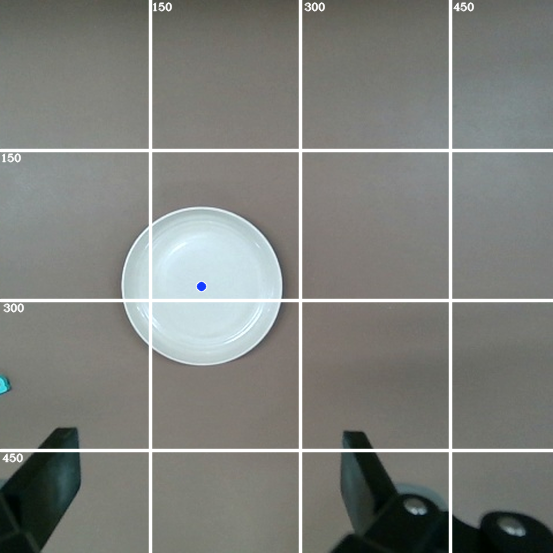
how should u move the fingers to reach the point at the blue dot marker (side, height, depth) 4.0 cm left, 0.2 cm up and 41.1 cm forward to reach the point at the blue dot marker.
